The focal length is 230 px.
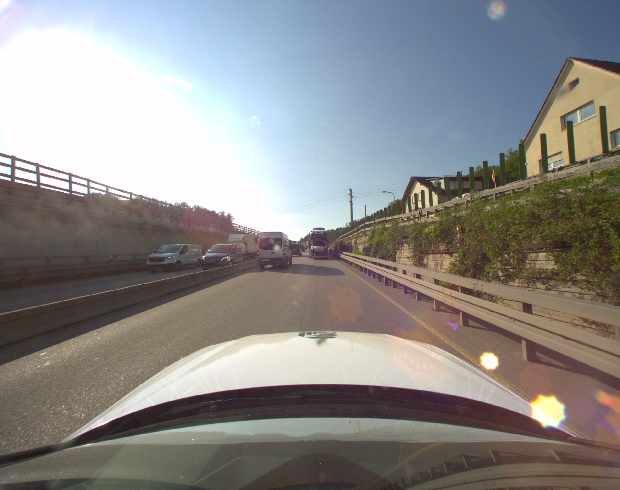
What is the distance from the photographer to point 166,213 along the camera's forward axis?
926 inches

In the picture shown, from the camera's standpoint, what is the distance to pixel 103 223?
17172 millimetres

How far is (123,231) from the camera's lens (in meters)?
19.5

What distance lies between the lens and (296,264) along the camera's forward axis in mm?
19772

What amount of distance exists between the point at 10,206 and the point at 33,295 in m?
7.58

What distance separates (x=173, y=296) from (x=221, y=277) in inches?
176

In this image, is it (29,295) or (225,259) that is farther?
(225,259)

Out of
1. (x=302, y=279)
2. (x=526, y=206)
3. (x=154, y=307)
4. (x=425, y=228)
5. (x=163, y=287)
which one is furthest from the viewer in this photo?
(x=302, y=279)

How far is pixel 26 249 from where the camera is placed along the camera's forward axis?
12.9 metres

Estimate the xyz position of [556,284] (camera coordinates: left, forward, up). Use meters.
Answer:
(-4.42, 4.23, -0.73)

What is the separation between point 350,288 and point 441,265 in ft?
10.5

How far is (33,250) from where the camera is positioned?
13.3 meters

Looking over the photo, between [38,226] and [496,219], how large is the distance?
21.9 m

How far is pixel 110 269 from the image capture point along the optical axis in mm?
14023

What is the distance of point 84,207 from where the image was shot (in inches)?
601

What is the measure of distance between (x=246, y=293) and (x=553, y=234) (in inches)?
299

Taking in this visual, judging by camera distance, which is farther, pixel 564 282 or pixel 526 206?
pixel 526 206

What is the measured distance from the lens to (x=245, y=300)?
6617 millimetres

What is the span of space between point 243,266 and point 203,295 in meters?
8.66

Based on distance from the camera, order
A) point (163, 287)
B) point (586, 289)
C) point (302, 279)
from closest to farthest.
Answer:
point (586, 289) < point (163, 287) < point (302, 279)

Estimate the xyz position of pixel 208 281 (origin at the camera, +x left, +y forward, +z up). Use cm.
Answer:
(481, 1057, -169)

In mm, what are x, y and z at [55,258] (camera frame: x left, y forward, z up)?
(14633, 13110, -862)

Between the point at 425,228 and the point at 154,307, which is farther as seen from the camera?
the point at 425,228
